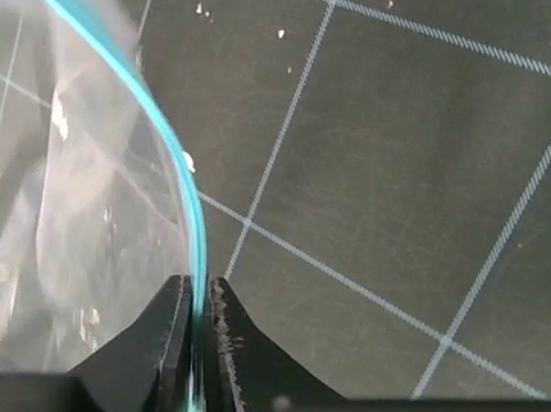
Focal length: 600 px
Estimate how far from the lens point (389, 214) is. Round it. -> 26 centimetres
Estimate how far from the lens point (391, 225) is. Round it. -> 26 centimetres
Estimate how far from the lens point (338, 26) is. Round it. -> 26 centimetres
